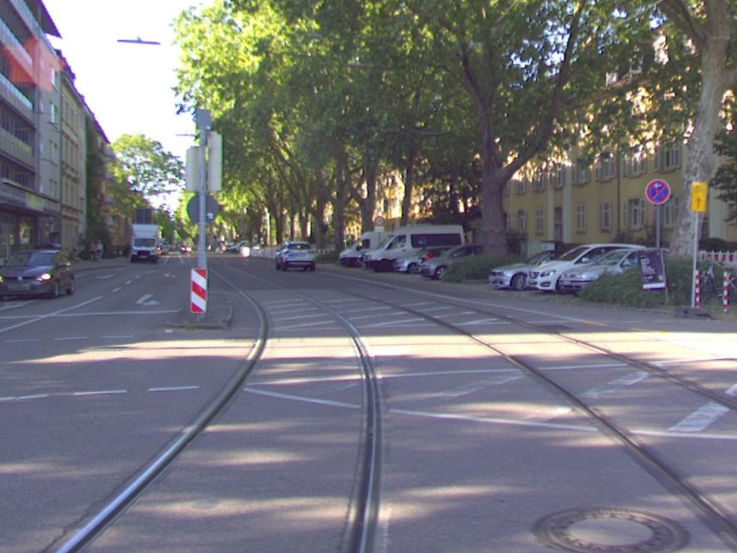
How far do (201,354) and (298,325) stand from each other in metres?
4.56

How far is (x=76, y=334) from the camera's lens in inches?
677

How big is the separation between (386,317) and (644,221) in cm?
3032

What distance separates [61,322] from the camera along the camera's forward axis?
20889mm

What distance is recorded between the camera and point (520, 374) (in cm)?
1038

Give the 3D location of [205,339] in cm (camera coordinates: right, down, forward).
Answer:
(-271, 103, 1537)

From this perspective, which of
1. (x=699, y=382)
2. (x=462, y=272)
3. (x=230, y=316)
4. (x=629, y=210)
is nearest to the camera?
(x=699, y=382)

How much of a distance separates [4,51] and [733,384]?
4919cm

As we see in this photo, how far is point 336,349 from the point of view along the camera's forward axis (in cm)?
1336

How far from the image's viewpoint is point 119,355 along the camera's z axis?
13389 mm

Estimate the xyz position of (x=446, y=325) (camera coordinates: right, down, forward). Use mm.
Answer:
(1577, 936, 17089)

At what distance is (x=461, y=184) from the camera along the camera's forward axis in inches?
2742

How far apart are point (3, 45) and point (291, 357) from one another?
43914 mm

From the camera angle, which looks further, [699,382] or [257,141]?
[257,141]

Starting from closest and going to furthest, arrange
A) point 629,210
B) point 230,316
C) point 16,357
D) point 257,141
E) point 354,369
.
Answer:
point 354,369, point 16,357, point 230,316, point 629,210, point 257,141

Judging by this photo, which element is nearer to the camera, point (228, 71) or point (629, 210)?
point (629, 210)

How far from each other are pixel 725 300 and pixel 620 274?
4802 mm

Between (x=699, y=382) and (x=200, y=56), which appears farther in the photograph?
(x=200, y=56)

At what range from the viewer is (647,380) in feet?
31.6

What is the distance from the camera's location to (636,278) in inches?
837

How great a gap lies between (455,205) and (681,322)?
5253cm

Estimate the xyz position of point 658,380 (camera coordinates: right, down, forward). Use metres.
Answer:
(3.34, 1.17, 9.64)

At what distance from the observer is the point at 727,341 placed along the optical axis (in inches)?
518
